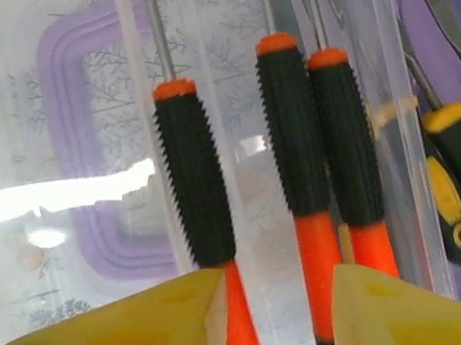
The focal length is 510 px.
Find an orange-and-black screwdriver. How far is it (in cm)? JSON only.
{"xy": [187, 144], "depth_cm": 12.3}
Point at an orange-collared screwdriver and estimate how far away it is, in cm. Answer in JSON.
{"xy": [340, 112], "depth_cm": 12.8}
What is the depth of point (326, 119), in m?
0.13
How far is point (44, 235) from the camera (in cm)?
22.9
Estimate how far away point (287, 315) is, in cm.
24.8
